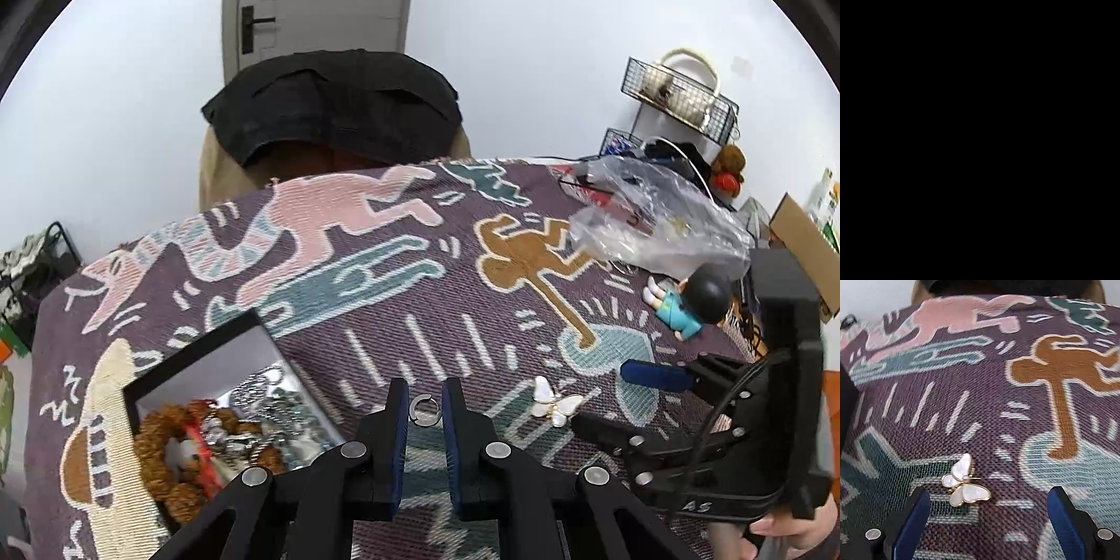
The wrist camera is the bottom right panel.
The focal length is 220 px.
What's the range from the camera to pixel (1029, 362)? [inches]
Estimated at 9.3 in.
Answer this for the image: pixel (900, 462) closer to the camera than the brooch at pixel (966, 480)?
Nope
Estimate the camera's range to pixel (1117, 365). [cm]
Its depth is about 21.6 cm.
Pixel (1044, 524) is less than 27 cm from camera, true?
Yep
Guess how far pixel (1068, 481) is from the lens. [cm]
The camera is 14.5 cm from pixel (1068, 481).
